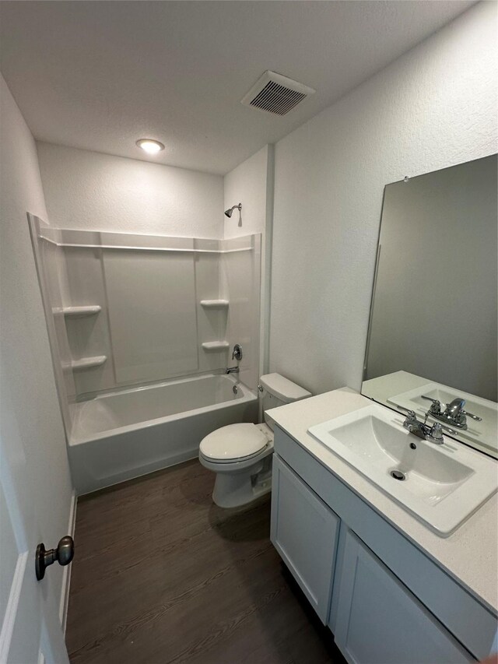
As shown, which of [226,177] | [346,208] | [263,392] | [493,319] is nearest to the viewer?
[493,319]

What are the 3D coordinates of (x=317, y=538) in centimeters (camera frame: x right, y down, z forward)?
(28, 85, 112)

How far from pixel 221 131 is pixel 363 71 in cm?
90

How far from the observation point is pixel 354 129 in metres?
1.41

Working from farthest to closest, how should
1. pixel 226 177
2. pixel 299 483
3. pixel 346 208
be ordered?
pixel 226 177 > pixel 346 208 > pixel 299 483

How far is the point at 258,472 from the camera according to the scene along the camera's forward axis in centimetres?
196

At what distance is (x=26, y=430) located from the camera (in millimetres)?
994

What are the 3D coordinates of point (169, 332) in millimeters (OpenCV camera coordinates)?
(-798, 8, 2734)

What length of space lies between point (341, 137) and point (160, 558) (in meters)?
2.51

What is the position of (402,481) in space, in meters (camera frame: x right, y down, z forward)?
(0.61, 0.59, 1.08)

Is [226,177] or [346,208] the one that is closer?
[346,208]

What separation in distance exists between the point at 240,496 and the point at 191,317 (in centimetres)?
168

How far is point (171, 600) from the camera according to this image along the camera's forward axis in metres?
1.32

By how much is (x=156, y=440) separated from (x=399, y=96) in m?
2.48

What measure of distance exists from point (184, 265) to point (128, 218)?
612 millimetres

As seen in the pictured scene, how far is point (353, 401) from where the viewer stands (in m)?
1.46

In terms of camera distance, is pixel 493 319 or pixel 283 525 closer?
pixel 493 319

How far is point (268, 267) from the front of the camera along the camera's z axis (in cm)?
218

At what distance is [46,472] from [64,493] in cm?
52

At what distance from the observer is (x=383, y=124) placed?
4.19ft

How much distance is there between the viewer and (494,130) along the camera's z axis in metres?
0.95

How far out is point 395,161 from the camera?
125 centimetres
